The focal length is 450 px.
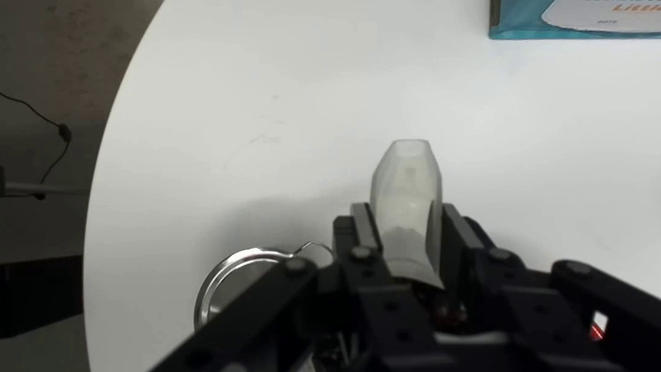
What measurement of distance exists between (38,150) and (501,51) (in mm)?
1153

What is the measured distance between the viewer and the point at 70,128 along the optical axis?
3.702 feet

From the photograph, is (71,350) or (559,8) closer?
(559,8)

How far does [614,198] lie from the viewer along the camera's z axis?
1.302ft

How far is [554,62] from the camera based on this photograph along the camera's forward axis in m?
0.406

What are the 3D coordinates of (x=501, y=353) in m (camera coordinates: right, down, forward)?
(0.036, 0.035, 0.095)

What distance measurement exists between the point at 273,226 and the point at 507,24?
0.854ft

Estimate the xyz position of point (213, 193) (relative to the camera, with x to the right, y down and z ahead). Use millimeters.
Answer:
(-104, 6, 394)

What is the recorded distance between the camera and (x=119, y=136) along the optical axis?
0.398 metres

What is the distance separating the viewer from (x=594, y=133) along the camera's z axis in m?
0.401

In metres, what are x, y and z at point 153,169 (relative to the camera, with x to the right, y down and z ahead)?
(-0.159, -0.015, 0.395)

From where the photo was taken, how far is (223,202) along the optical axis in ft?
1.291

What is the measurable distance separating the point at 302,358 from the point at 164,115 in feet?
1.092

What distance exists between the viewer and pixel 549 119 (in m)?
0.402

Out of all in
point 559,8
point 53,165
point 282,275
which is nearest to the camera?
point 282,275

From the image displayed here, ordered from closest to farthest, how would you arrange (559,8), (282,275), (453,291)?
(282,275)
(453,291)
(559,8)

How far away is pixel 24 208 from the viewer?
3.833 ft

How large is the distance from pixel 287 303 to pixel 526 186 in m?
0.344

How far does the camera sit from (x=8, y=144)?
1123mm

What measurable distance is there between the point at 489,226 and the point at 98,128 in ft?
3.456

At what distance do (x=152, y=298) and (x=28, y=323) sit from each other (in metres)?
0.220

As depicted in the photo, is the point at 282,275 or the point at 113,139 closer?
the point at 282,275
